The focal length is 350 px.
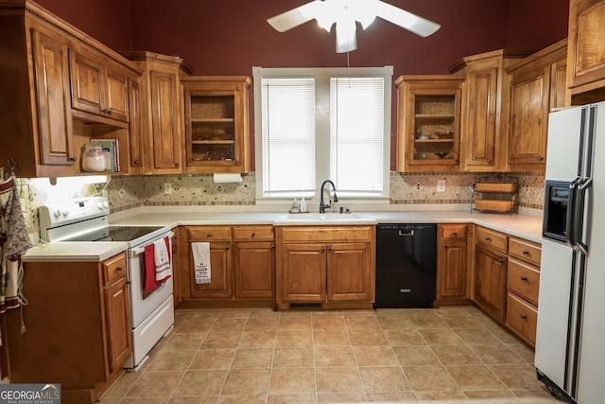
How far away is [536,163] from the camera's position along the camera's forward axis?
2.96 metres

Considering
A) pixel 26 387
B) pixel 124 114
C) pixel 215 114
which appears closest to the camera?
pixel 26 387

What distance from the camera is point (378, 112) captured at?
3.89m

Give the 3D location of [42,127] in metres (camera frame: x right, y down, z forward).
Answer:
(-1.49, -0.43, 2.00)

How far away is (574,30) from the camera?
7.14ft

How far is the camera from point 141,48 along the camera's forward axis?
380 centimetres

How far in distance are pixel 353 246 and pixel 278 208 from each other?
40.2 inches

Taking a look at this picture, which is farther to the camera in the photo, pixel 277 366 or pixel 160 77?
pixel 160 77

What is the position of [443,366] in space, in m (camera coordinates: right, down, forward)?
(1.00, 1.16, 2.47)

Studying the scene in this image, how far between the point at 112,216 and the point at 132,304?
1.27m

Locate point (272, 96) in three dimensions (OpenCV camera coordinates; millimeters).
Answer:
(-329, -1169, 3863)

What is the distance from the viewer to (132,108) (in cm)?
315

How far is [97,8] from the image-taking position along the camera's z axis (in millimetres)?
3184

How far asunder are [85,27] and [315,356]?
3333 millimetres

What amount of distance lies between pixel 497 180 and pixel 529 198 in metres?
0.43

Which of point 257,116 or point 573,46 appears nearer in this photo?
point 573,46

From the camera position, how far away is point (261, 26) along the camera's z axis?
378 centimetres

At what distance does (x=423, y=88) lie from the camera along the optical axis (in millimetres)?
3574

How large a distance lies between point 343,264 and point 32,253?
241 centimetres

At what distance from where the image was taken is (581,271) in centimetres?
189

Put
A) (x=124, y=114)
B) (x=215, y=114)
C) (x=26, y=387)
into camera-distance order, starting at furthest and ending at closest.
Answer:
(x=215, y=114) > (x=124, y=114) > (x=26, y=387)

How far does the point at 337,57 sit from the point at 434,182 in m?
1.76

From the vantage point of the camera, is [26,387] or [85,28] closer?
[26,387]
